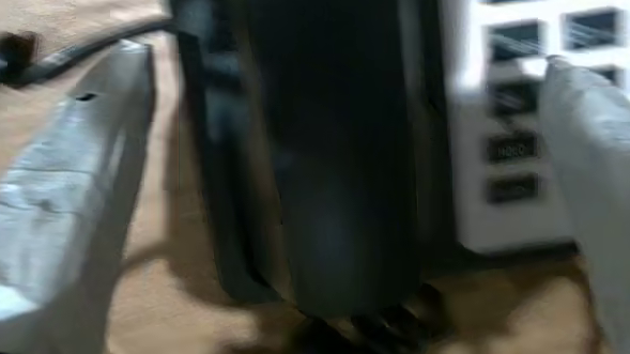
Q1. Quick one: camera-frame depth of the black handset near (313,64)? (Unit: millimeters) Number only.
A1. 165

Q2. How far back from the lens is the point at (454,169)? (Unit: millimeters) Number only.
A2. 202

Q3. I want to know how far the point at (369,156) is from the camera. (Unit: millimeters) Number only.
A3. 175

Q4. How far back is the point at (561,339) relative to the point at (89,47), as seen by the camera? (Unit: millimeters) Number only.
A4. 47

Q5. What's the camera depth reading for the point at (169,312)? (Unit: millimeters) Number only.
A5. 245

